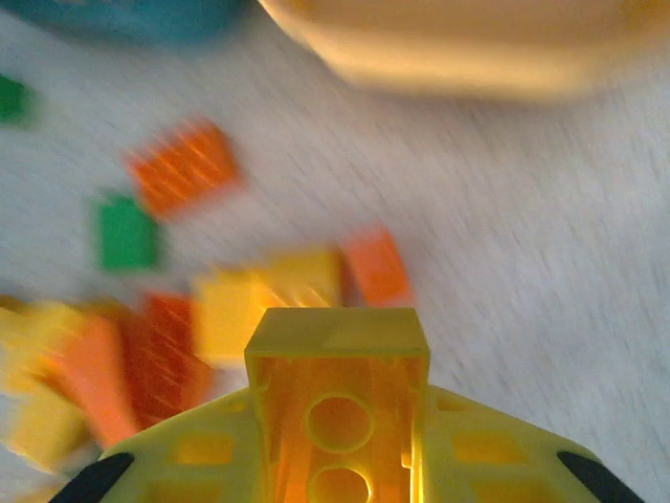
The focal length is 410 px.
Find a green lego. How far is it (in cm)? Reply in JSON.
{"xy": [129, 233], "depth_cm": 21.1}
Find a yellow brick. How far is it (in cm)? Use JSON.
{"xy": [49, 424], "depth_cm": 20.3}
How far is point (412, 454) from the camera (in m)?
0.065
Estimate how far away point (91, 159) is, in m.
0.233
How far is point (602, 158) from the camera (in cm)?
18.1
